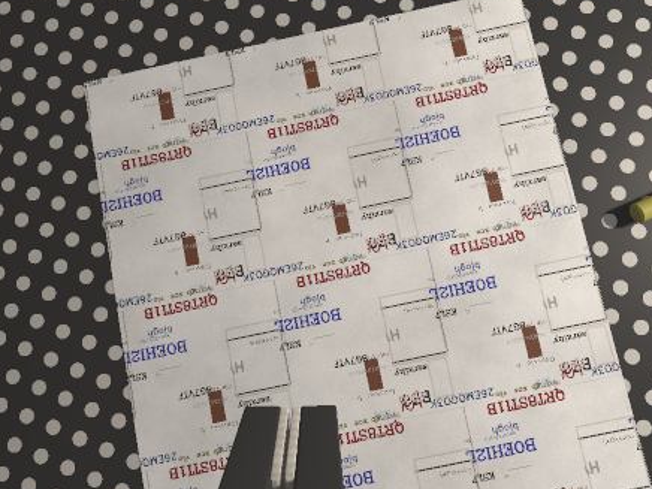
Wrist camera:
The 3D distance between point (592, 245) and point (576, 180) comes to 3.0cm.
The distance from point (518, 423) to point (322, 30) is 19.7cm.
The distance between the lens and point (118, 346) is 22.5cm.
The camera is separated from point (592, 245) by 21.2cm.
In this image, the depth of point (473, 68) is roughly 22.5cm.
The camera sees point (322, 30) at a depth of 23.3cm.
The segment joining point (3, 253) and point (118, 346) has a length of 7.0cm.
